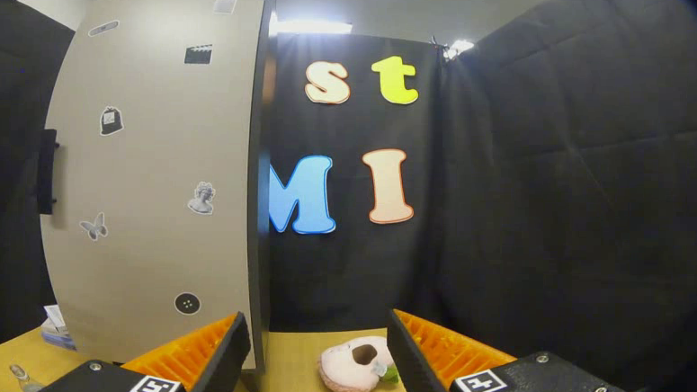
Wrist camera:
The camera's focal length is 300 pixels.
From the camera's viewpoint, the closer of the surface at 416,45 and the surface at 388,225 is the surface at 388,225.
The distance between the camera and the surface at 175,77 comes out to 12.7 inches.
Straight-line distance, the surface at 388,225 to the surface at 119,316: 33.8 inches.
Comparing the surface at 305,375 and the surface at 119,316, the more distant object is the surface at 305,375.
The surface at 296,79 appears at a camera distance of 40.8 inches.
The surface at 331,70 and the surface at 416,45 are 18.8 inches apart.
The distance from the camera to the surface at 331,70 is 42.3 inches.
